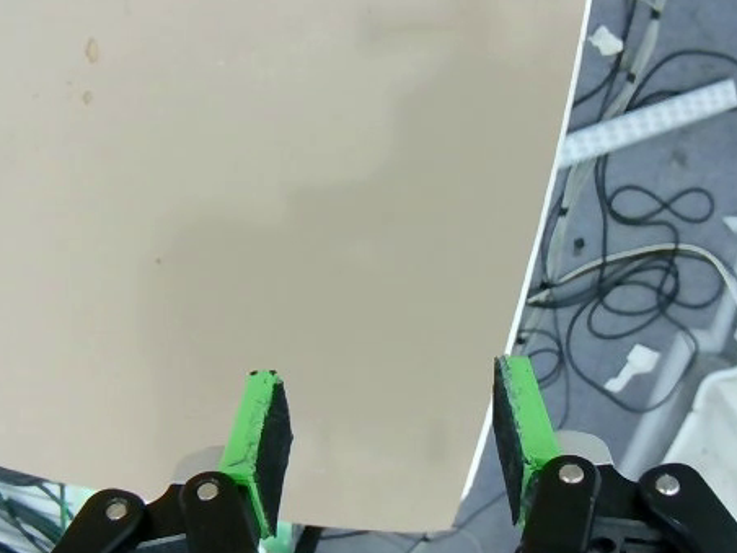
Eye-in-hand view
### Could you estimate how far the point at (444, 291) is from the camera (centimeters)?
30.7 centimeters

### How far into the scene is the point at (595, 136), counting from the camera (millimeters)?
1108 millimeters

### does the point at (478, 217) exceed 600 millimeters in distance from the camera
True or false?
false

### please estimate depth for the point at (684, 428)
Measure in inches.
53.6 inches

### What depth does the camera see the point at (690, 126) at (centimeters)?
110.3 centimeters

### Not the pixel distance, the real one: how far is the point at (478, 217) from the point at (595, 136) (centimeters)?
94.7 centimeters

